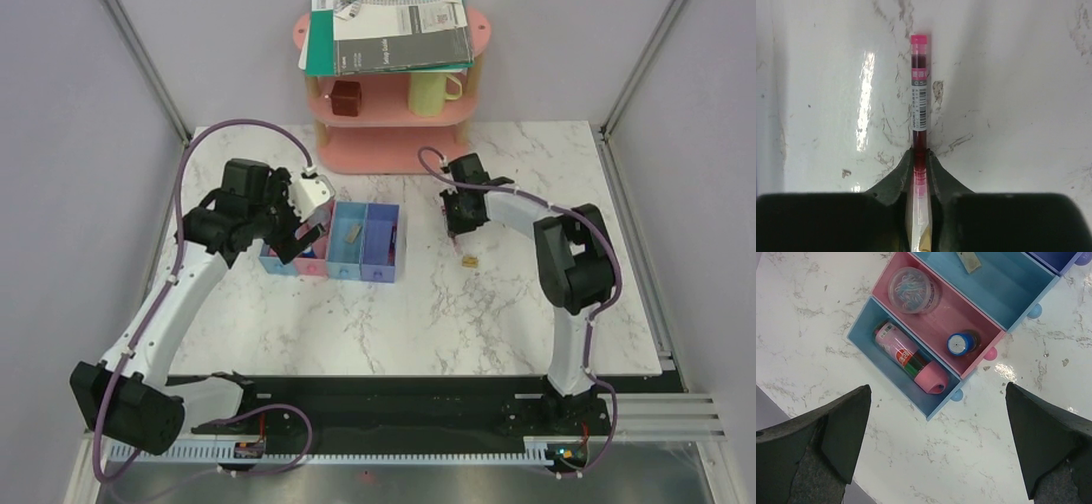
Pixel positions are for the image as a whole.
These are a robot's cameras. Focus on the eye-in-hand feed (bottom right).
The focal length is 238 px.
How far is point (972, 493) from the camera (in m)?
0.385
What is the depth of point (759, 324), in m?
0.496
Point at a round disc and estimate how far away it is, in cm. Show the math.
Pixel: (913, 290)
Edge pixels: (893, 275), (932, 309)
Size in the image = √((932 − 893)² + (309 − 275)²) = 52 px
Real size ≈ 6.9 cm
Distance from the camera = focal length × real size ÷ size in the image = 238 × 6.9 ÷ 52 = 31.6 cm
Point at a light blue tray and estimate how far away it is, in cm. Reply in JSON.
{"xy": [1003, 287], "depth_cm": 32.0}
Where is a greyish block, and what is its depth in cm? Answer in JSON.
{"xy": [965, 252], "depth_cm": 31.7}
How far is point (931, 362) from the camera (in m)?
0.338
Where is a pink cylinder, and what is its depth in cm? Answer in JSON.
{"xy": [910, 359], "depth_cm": 33.5}
